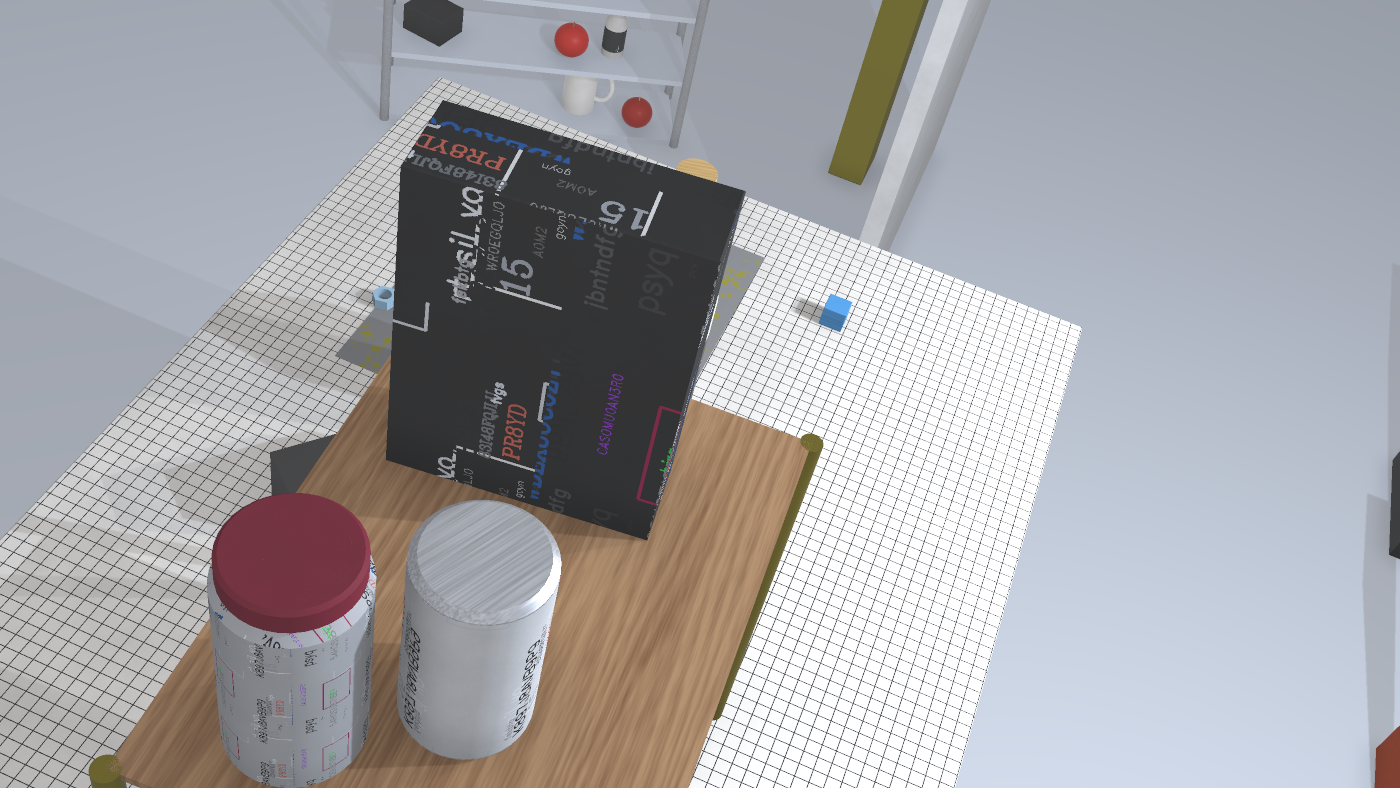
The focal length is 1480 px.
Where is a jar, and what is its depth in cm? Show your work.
Pixel: (292, 637)
Edges: (212, 640), (372, 640)
Size in the image = 372 - 212 = 160 px
True size: about 6.4 cm
Distance = focal length * true size / size in the image = 1480 * 6.4 / 160 = 59.2 cm
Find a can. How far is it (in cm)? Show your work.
Pixel: (475, 627)
Edges: (402, 624), (548, 635)
Size in the image = sqrt((548 - 402)^2 + (635 - 624)^2) = 146 px
True size: about 6.3 cm
Distance = focal length * true size / size in the image = 1480 * 6.3 / 146 = 63.9 cm
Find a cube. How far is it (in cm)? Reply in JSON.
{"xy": [835, 312], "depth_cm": 139.9}
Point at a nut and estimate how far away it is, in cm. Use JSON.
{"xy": [383, 302], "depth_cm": 131.4}
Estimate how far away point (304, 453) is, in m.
1.13
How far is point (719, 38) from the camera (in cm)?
336.5
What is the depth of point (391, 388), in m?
0.77
